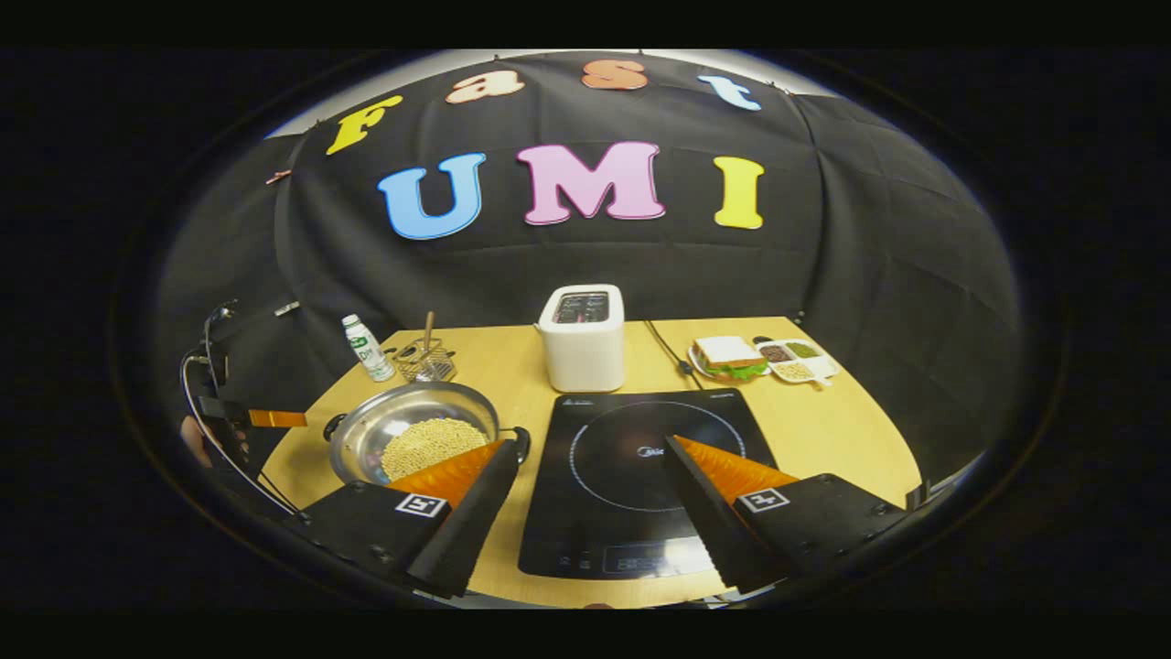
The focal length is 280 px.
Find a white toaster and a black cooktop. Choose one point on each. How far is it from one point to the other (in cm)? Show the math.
White toaster: pixel (582, 337), depth ≈ 38.7 cm
Black cooktop: pixel (641, 476), depth ≈ 26.2 cm
Gap across the image ≈ 18.5 cm
Depth gap = 38.7 - 26.2 = 12.5 cm
Straight-line distance = sqrt(gap across the image^2 + depth gap^2) = sqrt(18.5^2 + 12.5^2) = 22.3 cm
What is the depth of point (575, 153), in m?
0.498
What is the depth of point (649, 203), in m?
0.581
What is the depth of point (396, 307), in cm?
78.7
